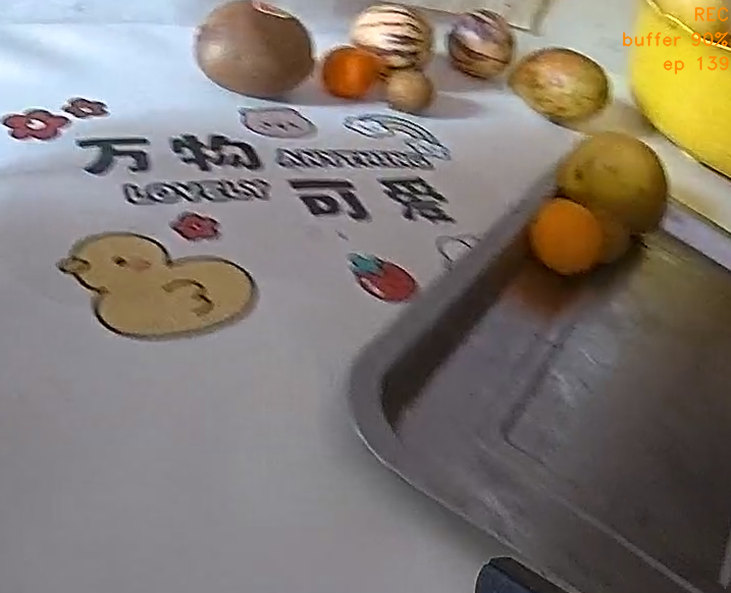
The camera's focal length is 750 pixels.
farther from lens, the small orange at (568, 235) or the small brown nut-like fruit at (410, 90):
The small brown nut-like fruit
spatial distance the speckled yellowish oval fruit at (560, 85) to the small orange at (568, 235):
18.0 centimeters
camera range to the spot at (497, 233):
34.5 centimeters
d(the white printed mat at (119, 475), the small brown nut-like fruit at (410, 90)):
30.6 centimeters
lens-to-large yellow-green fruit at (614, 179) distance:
37.4 centimeters
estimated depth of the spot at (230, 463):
22.3 centimeters
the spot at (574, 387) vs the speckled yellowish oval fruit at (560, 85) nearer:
The spot at (574, 387)
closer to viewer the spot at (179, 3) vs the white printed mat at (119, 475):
The white printed mat at (119, 475)
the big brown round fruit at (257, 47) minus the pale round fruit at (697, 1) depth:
-7.7 centimeters
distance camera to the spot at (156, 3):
45.4 centimeters
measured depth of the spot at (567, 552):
23.4 centimeters
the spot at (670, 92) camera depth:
51.7 centimeters
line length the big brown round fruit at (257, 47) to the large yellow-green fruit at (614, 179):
19.5 centimeters
